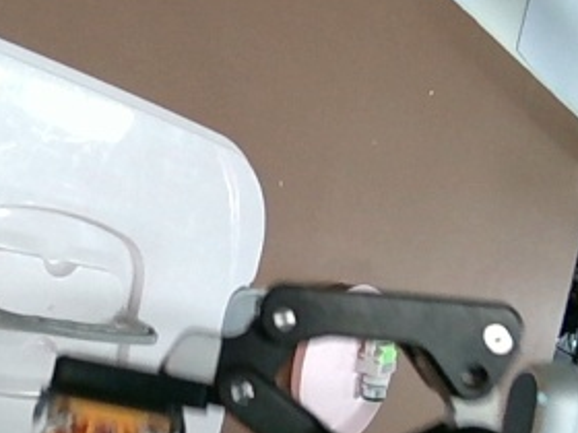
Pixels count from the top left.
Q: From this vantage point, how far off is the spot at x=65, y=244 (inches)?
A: Roughly 15.9 inches
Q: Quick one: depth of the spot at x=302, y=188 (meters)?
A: Roughly 0.811 meters
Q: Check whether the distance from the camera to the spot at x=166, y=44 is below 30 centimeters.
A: No
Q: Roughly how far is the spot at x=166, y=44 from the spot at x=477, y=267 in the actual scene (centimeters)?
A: Roughly 65.0 centimeters
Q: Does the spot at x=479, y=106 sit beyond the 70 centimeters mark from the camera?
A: Yes
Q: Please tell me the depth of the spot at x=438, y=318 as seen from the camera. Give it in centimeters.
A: Roughly 20.5 centimeters
